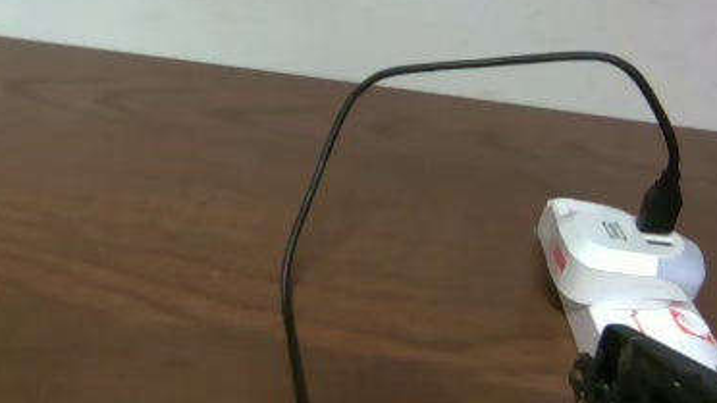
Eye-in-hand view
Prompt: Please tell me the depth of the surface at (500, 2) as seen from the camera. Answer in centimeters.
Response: Estimated at 57.5 cm.

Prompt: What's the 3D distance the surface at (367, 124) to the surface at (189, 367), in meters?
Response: Just about 0.289 m.

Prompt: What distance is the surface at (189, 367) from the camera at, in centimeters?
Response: Maybe 30.1 cm.

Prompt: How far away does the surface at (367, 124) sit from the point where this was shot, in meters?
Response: Maybe 0.534 m.

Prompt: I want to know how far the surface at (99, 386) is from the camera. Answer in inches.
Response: The camera is 11.2 in from the surface at (99, 386).

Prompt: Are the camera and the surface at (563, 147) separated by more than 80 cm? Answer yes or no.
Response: No.

